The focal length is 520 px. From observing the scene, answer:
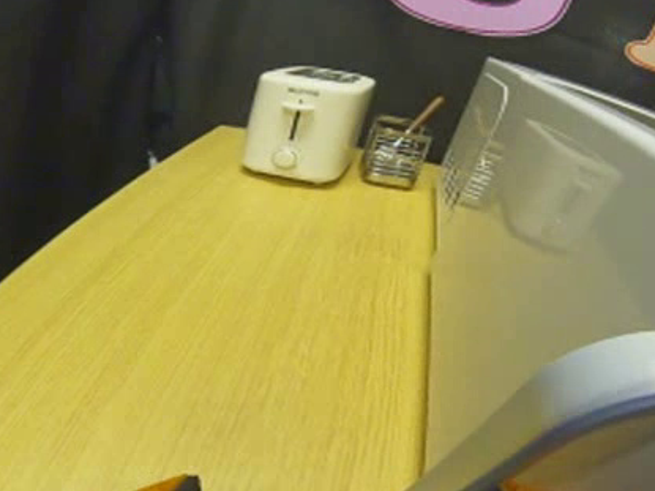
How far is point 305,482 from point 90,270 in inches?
9.85

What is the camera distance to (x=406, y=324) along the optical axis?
1.286 ft

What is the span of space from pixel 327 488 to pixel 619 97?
785mm

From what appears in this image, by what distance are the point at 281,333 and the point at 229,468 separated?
0.412 feet

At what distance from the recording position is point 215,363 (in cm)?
31.1

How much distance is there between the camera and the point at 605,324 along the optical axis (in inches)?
5.43

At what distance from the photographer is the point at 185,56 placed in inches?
30.21

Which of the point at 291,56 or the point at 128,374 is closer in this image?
the point at 128,374

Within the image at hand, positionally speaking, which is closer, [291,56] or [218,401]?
[218,401]

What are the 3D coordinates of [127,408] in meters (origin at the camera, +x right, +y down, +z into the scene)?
(-0.119, 0.106, 0.265)

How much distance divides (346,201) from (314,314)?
0.839ft

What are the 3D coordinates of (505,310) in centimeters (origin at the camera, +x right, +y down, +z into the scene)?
(8.8, 3.5, 23.6)

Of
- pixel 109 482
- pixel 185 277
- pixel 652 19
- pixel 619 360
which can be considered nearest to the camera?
pixel 619 360

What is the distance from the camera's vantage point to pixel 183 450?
9.80 inches

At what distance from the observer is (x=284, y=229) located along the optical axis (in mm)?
495

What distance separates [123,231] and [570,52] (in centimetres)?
70.9

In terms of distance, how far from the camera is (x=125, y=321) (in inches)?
12.96

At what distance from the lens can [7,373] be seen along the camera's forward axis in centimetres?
26.5

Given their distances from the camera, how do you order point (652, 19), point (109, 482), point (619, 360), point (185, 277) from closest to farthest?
point (619, 360) < point (109, 482) < point (185, 277) < point (652, 19)

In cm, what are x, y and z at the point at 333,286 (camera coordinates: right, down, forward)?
(0.5, 3.9, 41.7)

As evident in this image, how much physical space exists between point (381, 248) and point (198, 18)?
0.555 m

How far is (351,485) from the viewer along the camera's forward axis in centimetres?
24.9

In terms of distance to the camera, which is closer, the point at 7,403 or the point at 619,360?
the point at 619,360
